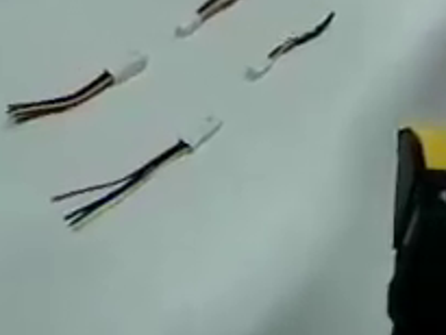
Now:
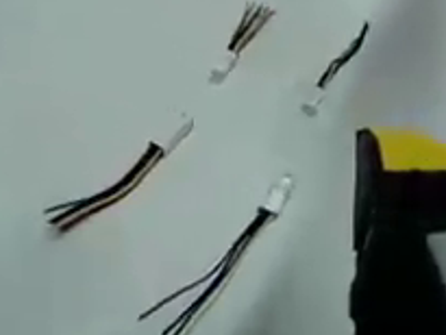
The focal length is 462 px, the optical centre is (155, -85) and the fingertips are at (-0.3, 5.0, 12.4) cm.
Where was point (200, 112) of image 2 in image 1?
[156, 56]
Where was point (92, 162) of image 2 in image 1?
[57, 77]
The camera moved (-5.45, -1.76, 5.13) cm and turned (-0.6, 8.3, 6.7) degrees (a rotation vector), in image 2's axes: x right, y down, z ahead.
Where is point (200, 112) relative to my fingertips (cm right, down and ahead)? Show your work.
Same point in image 1: (156, 56)
Lens distortion: significant, but it mostly cancels in the depth
With the camera's turn undone = (156, 56) rotated by (0.6, -8.3, -6.7) degrees = (105, 55)
Disparity in x = 105 − 200 = -95 px
Pixels from centre = 105 − 155 = -50 px
Depth = (focal length × move right − pixels from centre × move ahead) / disparity = (462 × (-5.45) − (-50) × 5.13) / (-95) = (-2517.9 − (-256.5)) / (-95) = -2261.4 / (-95) = 23.8 cm
Right of the camera ≈ 2.5 cm
Down from the camera ≈ 10.9 cm
Offset = (right, down, depth) − fingertips = (2.5, 10.9, 23.8) − (-0.3, 5.0, 12.4) = (2.8, 5.9, 11.4) cm
Would the fingertips close on that exact spot? no
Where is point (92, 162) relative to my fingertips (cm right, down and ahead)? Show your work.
Same point in image 1: (57, 77)
Lens distortion: significant, but it mostly cancels in the depth
With the camera's turn undone = (57, 77) rotated by (0.6, -8.3, -6.7) degrees = (5, 93)
Disparity in x = 5 − 92 = -87 px
Pixels from centre = 5 − 155 = -150 px
Depth = (focal length × move right − pixels from centre × move ahead) / disparity = (462 × (-5.45) − (-150) × 5.13) / (-87) = (-2517.9 − (-769.5)) / (-87) = -1748.4 / (-87) = 20.1 cm
Right of the camera ≈ -3.1 cm
Down from the camera ≈ 12.0 cm
Offset = (right, down, depth) − fingertips = (-3.1, 12.0, 20.1) − (-0.3, 5.0, 12.4) = (-2.8, 7.0, 7.7) cm
Would the fingertips close on that exact spot? no
